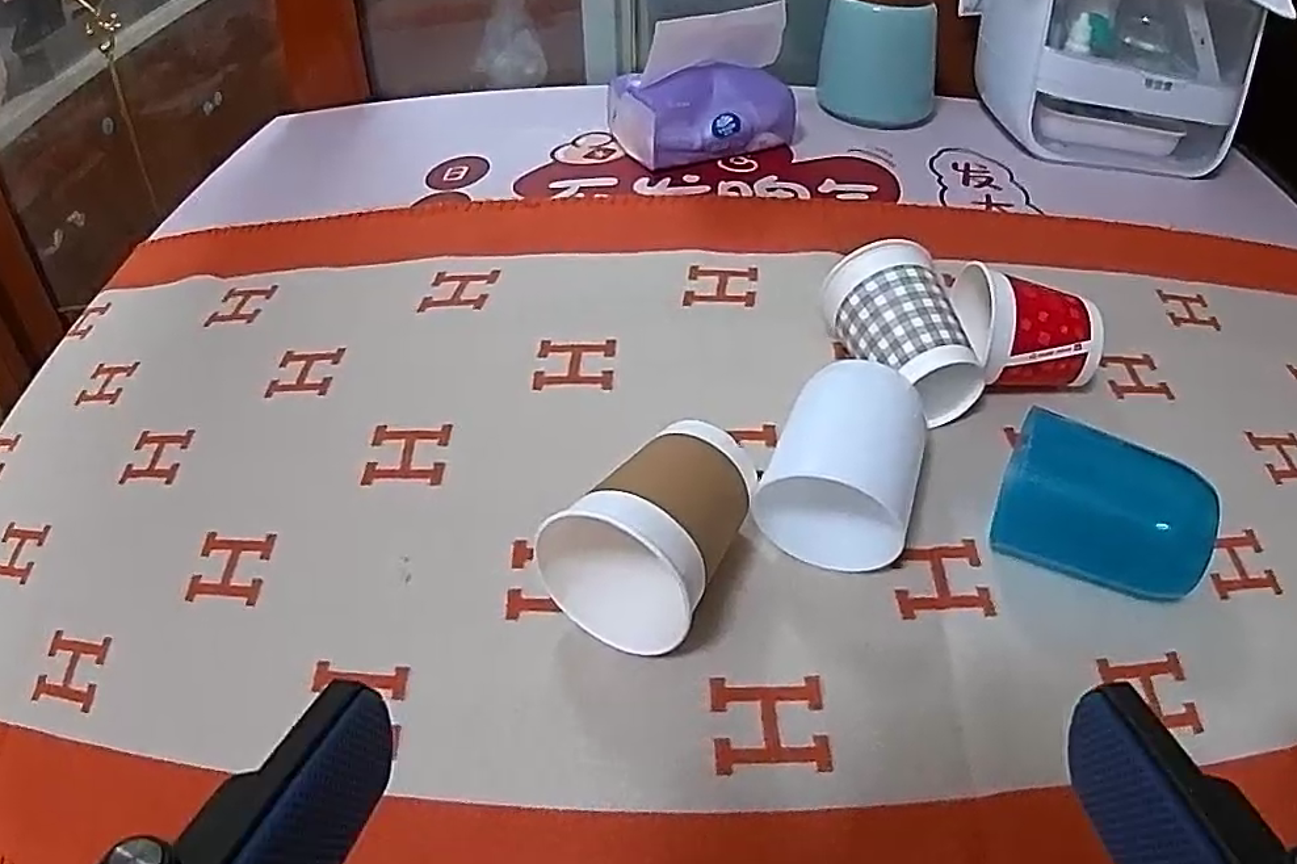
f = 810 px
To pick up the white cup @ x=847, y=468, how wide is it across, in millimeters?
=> approximately 64 mm
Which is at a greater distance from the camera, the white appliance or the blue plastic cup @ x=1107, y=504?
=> the white appliance
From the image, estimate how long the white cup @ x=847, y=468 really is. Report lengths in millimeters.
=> approximately 101 mm
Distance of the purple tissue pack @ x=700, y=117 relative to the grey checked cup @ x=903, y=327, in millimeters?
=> approximately 319 mm
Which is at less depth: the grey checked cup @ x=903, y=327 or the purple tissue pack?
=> the grey checked cup
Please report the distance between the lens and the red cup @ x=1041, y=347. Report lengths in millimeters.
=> approximately 414 mm
